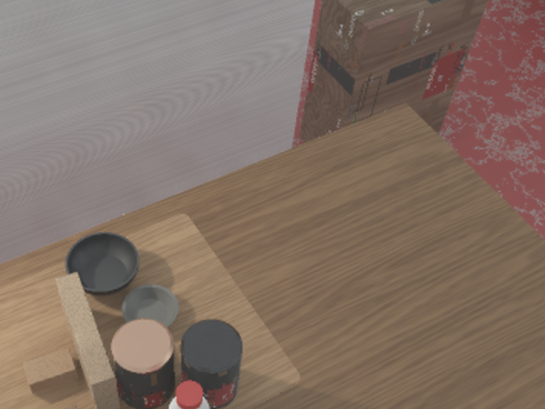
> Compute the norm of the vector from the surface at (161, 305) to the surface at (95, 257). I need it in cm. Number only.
12.6
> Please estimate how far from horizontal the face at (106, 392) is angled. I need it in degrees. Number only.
90
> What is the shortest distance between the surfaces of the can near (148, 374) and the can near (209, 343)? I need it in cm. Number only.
0.8
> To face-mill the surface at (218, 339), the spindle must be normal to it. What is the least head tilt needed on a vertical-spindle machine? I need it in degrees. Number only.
0
